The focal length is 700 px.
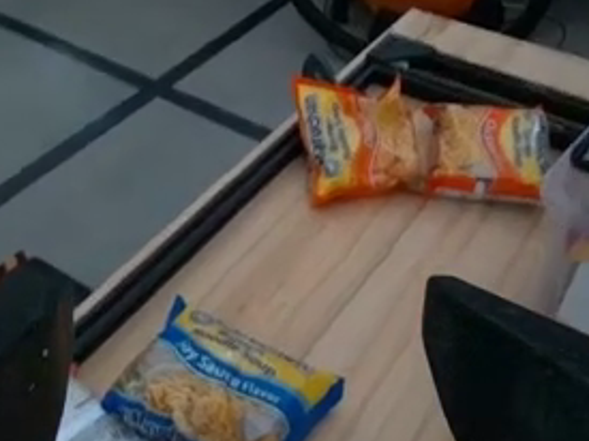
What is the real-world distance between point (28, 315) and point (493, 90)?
0.757m

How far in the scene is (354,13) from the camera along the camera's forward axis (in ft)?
8.648

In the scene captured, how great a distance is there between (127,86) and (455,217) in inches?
71.91

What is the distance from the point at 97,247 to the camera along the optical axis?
1747 mm

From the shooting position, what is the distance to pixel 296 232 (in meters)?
0.629

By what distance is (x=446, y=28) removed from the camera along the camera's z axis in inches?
35.56

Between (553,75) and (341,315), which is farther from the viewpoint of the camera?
(553,75)

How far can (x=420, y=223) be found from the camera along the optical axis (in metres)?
0.646

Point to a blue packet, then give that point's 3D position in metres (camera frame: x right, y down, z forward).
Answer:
(225,401), at (-0.045, 0.116, 0.447)

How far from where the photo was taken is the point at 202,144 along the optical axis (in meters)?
2.075

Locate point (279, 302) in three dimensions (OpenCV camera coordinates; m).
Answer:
(-0.014, 0.066, 0.569)

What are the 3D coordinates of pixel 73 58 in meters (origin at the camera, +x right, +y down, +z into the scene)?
(-0.791, -0.580, 2.387)

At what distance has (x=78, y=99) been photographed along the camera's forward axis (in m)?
2.213

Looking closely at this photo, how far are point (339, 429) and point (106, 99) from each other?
6.316 ft

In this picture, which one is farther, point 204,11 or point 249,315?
point 204,11

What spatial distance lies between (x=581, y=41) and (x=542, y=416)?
110.66 inches

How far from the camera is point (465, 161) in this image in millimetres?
664

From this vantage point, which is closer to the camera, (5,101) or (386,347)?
(386,347)
